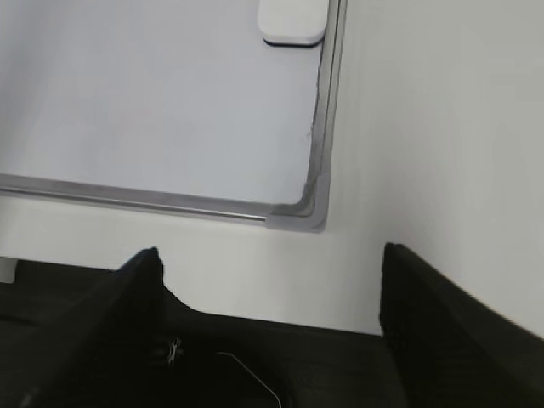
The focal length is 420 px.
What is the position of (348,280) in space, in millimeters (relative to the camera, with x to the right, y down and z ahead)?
(57, 71, 319)

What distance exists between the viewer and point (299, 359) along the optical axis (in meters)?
1.025

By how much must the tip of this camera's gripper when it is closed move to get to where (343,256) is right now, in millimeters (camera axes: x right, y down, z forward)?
(56, 28, 204)

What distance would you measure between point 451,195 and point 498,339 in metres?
0.279

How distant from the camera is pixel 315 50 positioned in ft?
1.251

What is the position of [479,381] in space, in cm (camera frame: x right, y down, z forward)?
(3.3, 3.1, 6.8)

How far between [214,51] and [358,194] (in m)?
0.190

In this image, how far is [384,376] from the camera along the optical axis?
97.5 cm

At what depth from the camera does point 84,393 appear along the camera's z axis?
0.073m

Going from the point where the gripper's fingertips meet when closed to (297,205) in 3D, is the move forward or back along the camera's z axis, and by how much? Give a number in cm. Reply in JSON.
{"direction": "forward", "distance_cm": 20.9}

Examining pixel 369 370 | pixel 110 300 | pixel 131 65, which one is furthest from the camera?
pixel 369 370

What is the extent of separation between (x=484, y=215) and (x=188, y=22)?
0.317 m

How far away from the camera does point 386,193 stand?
0.338 m

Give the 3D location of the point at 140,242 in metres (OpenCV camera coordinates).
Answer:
(-0.110, 0.045, 0.345)

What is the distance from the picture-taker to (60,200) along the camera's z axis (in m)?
0.356

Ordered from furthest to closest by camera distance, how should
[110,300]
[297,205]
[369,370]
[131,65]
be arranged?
[369,370] > [131,65] > [297,205] > [110,300]

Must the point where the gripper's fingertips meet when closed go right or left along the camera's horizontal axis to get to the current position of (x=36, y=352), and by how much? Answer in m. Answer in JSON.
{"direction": "left", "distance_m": 0.039}

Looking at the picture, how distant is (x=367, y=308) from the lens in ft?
1.022

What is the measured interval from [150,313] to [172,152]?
26.8 centimetres

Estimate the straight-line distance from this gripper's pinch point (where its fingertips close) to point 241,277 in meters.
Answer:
0.213

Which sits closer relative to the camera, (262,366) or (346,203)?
(346,203)

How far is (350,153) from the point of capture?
1.158ft

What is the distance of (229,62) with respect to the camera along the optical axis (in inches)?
15.23

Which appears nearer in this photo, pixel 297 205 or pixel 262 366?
pixel 297 205

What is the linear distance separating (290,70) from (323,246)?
0.528 ft

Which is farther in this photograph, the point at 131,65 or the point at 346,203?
the point at 131,65

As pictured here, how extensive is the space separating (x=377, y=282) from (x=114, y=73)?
301 millimetres
